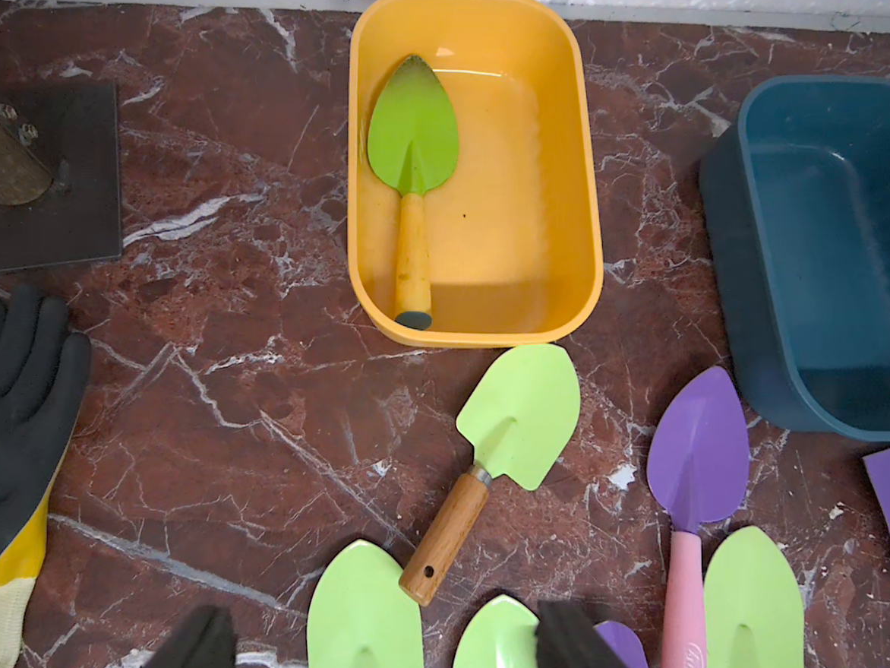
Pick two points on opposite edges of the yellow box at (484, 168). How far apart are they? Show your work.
Real span ≈ 17.5 cm
Opposite edges: (348, 168), (593, 168)
Span in pixels = 593 - 348 = 245 px
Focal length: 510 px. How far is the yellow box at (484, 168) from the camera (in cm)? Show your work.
Distance = focal length * real span / span in pixels = 510 * 17.5 / 245 = 36.4 cm
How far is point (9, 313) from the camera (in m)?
0.342
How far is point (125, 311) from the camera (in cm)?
36.9
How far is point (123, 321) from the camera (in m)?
0.368
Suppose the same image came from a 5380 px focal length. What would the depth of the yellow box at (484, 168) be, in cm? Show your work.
Distance = focal length * real span / span in pixels = 5380 * 17.5 / 245 = 384.3 cm
